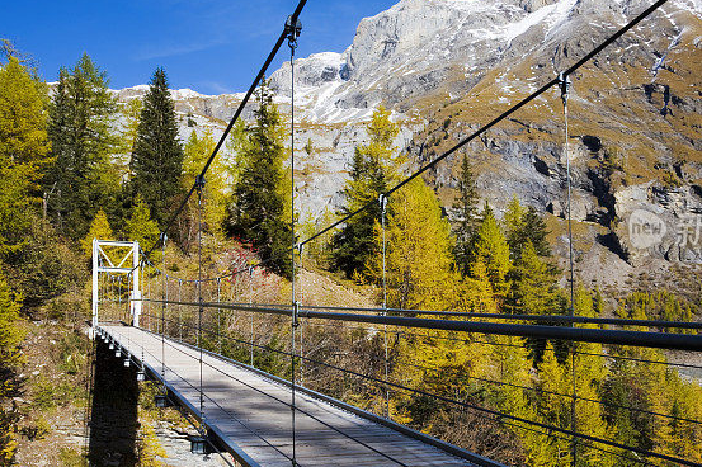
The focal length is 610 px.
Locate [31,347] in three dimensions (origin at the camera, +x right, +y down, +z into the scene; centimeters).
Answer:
(-695, 248, 1411)

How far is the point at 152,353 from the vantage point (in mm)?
8677

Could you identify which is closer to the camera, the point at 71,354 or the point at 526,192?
the point at 71,354

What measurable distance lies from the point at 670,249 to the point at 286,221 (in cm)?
5252

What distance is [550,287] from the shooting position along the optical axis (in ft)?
69.1

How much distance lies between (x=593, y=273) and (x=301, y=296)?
44.3 m

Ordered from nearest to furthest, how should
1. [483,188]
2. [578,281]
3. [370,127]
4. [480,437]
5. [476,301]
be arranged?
1. [480,437]
2. [476,301]
3. [370,127]
4. [578,281]
5. [483,188]

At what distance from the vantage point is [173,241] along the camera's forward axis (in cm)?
2288

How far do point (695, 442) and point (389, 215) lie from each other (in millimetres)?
9998

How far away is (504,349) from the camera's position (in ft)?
41.3

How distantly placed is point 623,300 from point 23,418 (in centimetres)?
4622

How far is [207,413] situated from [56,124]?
77.0ft

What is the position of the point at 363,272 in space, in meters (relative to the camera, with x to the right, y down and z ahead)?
(0.38, 1.10, 17.48)

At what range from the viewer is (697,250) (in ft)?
198

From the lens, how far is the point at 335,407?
449 cm

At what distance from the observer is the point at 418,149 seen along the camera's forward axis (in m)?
68.2

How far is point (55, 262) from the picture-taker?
16.7 meters

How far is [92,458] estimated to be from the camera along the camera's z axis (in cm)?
1085

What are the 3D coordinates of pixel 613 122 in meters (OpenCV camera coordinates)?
(33.75, -14.27, 76.31)

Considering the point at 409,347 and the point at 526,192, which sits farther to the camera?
the point at 526,192

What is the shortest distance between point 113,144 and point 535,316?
26.4 metres

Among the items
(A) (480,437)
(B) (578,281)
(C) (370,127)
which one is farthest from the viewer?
(B) (578,281)

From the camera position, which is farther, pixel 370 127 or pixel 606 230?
pixel 606 230
